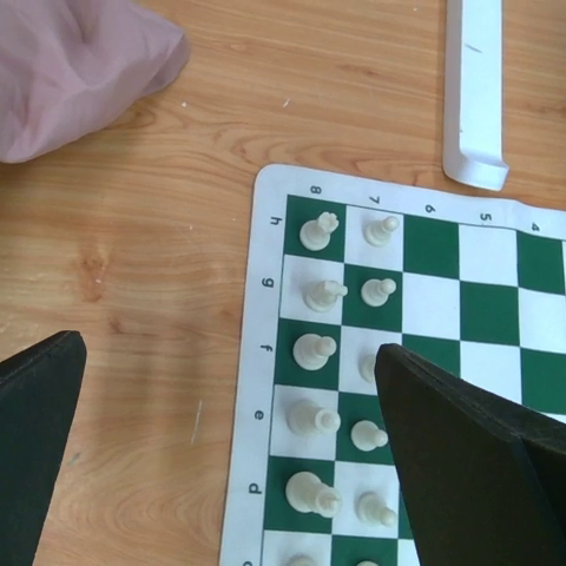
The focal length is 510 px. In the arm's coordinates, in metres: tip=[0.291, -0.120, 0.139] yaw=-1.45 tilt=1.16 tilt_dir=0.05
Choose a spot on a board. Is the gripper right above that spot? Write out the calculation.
Board: pixel (557, 303)
Where the gripper would land: (191, 388)
Error right in the picture: about 0.226 m
Error up in the picture: about 0.060 m
Picture right, in the arm's axes = (cos(yaw), sin(yaw)) = (cos(-1.45), sin(-1.45)) = (0.121, -0.993)
Picture up, in the arm's axes = (-sin(yaw), cos(yaw)) = (0.993, 0.121)
Move = error right * picture right + error up * picture up = 0.226 * (0.121, -0.993) + 0.060 * (0.993, 0.121) = (0.087, -0.217) m
Target = tip + move = (0.291, -0.120) + (0.087, -0.217) = (0.378, -0.337) m
Distance to move = sqrt(0.087^2 + (-0.217)^2) = 0.234 m
Lined up (within 0.02 m)? 0.234 >= 0.02, so no
